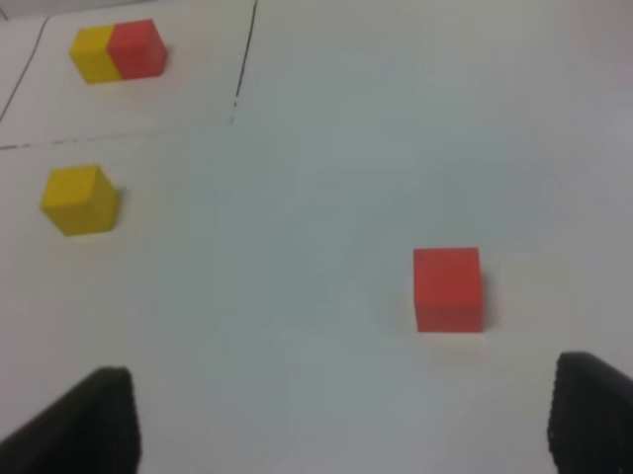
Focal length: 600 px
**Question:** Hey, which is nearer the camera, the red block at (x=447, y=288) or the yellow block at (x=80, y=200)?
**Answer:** red block

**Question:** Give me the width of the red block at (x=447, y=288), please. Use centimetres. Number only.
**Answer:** 4.1

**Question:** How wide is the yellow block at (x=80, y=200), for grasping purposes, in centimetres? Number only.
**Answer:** 6.2

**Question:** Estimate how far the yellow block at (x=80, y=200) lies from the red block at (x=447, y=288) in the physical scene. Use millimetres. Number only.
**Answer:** 281

